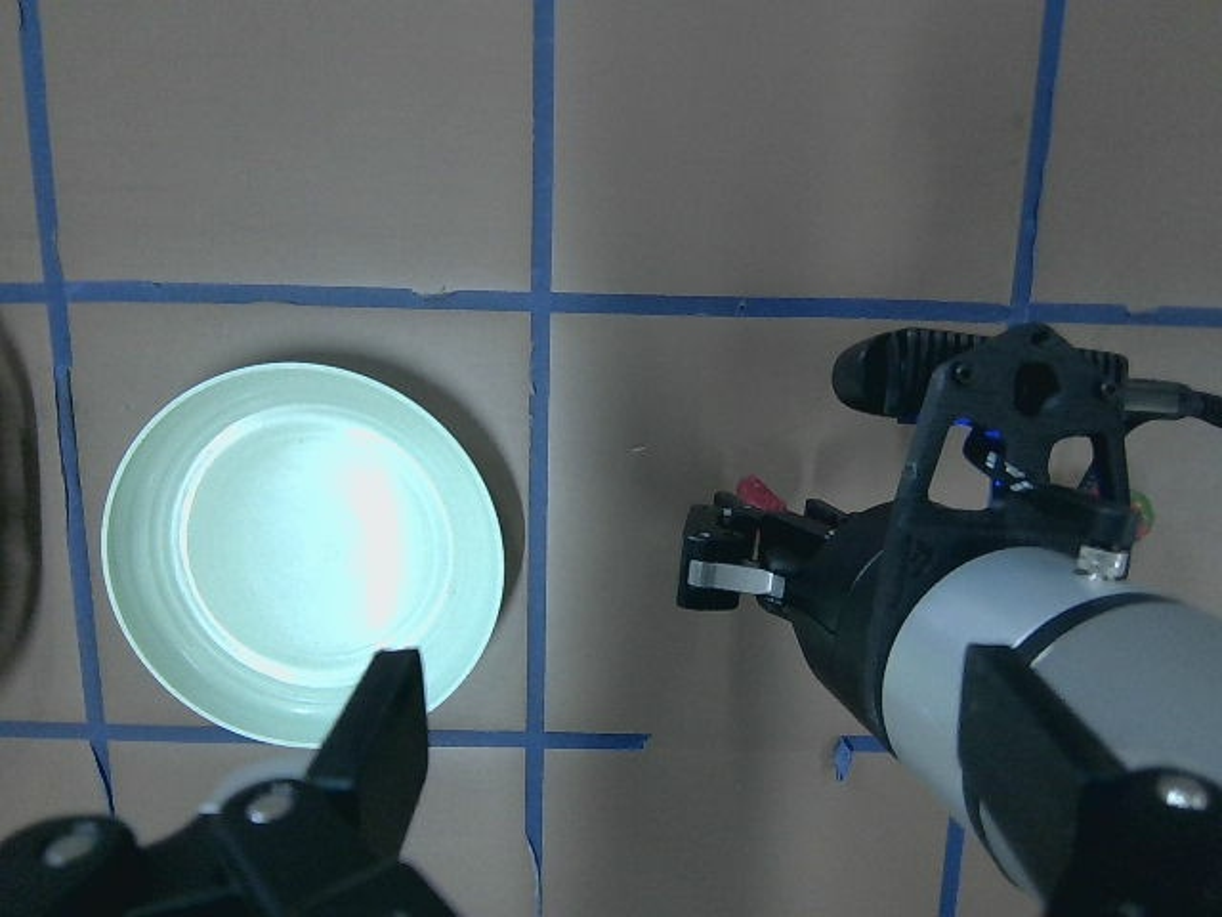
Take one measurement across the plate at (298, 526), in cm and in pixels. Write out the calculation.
Physical size: about 19.2 cm
Edge pixels: (115, 609), (486, 491)
Size in pixels = sqrt((486 - 115)^2 + (609 - 491)^2) = 389 px
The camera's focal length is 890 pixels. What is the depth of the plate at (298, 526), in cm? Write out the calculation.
Depth = focal length * physical size / size in pixels = 890 * 19.2 / 389 = 43.9 cm
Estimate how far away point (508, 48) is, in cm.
41.4
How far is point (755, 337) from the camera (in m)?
0.443
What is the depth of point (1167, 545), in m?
0.468
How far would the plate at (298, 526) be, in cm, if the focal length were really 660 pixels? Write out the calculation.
Depth = focal length * physical size / size in pixels = 660 * 19.2 / 389 = 32.6 cm
